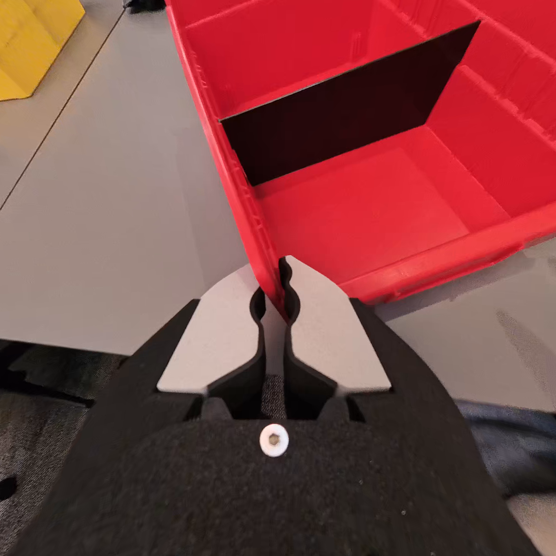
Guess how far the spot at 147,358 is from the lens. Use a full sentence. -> In camera coordinates, the spot at 147,358 has a depth of 71 millimeters.
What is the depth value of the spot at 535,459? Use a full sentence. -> The z-distance from the camera to the spot at 535,459 is 196 millimeters.
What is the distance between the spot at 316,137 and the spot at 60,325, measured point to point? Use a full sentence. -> The direct distance between the spot at 316,137 and the spot at 60,325 works out to 286 millimeters.
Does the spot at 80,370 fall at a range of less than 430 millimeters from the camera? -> No.
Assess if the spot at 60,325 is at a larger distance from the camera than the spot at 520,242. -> Yes.
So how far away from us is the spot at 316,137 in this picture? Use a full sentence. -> From where the picture was taken, the spot at 316,137 is about 203 millimeters away.
